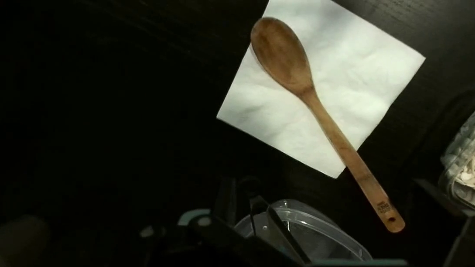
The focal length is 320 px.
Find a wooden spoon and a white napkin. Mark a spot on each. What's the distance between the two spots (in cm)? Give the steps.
Wooden spoon: at (279, 51), depth ~ 33.2 cm
White napkin: at (364, 64), depth ~ 33.7 cm
Offset across the image ~ 9.1 cm
Depth offset = 33.7 - 33.2 = 0.5 cm
Straight-line distance = sqrt(offset across the image**2 + depth offset**2) = sqrt(9.1**2 + 0.5**2) = 9.1 cm
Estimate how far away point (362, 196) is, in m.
0.398
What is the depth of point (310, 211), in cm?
39.4
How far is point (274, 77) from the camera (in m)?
0.345
